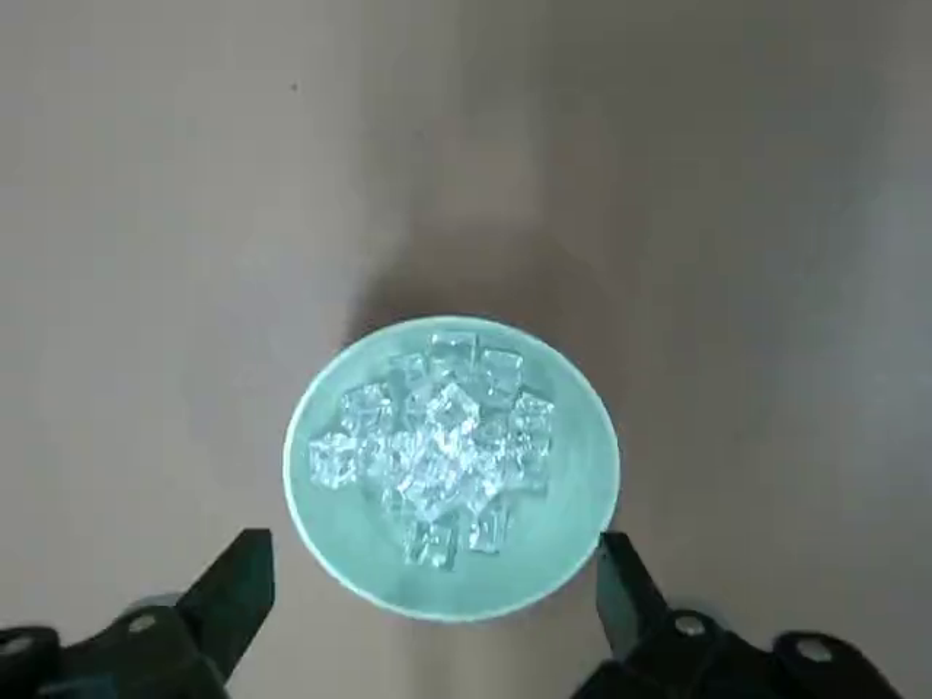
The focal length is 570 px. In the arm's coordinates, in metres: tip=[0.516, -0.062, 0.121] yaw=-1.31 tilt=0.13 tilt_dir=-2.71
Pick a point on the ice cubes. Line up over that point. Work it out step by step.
Ice cubes: at (444, 450)
Going straight down, the gripper lands at: (449, 414)
Gap right in the picture ≈ -0.002 m
Gap up in the picture ≈ -0.017 m
Picture right, in the arm's axes = (cos(yaw), sin(yaw)) = (cos(-1.31), sin(-1.31)) = (0.258, -0.966)
Picture up, in the arm's axes = (-sin(yaw), cos(yaw)) = (0.966, 0.258)
Move = gap right * picture right + gap up * picture up = -0.002 * (0.258, -0.966) + (-0.017) * (0.966, 0.258) = (-0.017, -0.002) m
Goal = tip + move = (0.516, -0.062) + (-0.017, -0.002) = (0.499, -0.064) m
Distance to move = sqrt((-0.017)^2 + (-0.002)^2) = 0.017 m
Lined up to begin with (within 0.02 m)? 0.017 < 0.02, so yes
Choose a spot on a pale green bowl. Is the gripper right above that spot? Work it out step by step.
Pale green bowl: at (447, 589)
Going straight down, the gripper lands at: (449, 414)
Gap right in the picture ≈ -0.001 m
Gap up in the picture ≈ -0.081 m
Picture right, in the arm's axes = (cos(yaw), sin(yaw)) = (cos(-1.31), sin(-1.31)) = (0.258, -0.966)
Picture up, in the arm's axes = (-sin(yaw), cos(yaw)) = (0.966, 0.258)
Move = gap right * picture right + gap up * picture up = -0.001 * (0.258, -0.966) + (-0.081) * (0.966, 0.258) = (-0.079, -0.020) m
Goal = tip + move = (0.516, -0.062) + (-0.079, -0.020) = (0.437, -0.082) m
Distance to move = sqrt((-0.079)^2 + (-0.020)^2) = 0.081 m
Lined up (within 0.02 m)? 0.081 >= 0.02, so no
